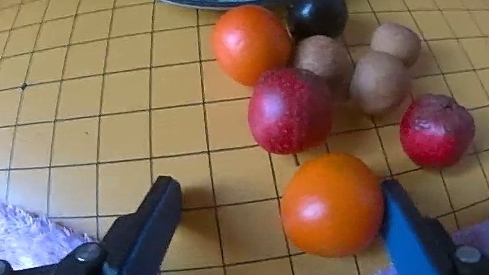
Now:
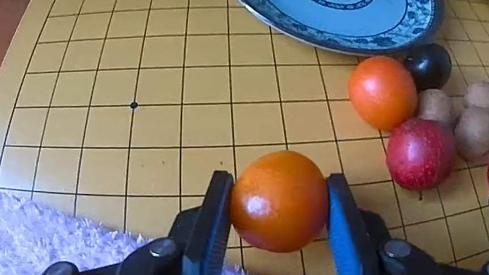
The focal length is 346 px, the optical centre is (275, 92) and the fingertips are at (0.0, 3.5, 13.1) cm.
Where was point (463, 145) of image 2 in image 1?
[358, 100]
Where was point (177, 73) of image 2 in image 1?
[62, 51]
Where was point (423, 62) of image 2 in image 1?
[306, 8]
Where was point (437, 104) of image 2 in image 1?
[317, 51]
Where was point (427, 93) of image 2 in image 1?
[306, 41]
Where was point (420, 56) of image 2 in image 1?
[303, 1]
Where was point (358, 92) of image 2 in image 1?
[219, 47]
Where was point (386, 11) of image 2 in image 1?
out of view
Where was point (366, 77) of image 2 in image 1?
[227, 30]
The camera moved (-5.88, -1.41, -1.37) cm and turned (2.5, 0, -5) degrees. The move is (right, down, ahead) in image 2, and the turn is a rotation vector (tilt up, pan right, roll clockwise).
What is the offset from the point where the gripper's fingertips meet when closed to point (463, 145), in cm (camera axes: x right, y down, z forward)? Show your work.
Same point in image 1: (358, 100)
Lens distortion: too large to triangulate
Estimated depth ~ 14.8 cm
Right of the camera ~ 9.1 cm
Down from the camera ~ 2.6 cm
Offset = (right, down, depth) - fingertips = (9.1, 2.6, 14.8) - (0.0, 3.5, 13.1) = (9.1, -0.9, 1.7) cm
Between the fingers? no
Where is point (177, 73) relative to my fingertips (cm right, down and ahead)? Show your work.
Same point in image 1: (62, 51)
Lens distortion: too large to triangulate
Estimated depth ~ 16.8 cm
Right of the camera = (x - centre x) * depth / focal length = (177 - 275) * 16.8 / 346 = -4.8 cm
Down from the camera = (y - centre y) * depth / focal length = (73 - 92) * 16.8 / 346 = -0.9 cm
Offset = (right, down, depth) - fingertips = (-4.8, -0.9, 16.8) - (0.0, 3.5, 13.1) = (-4.8, -4.4, 3.7) cm
Between the fingers? no
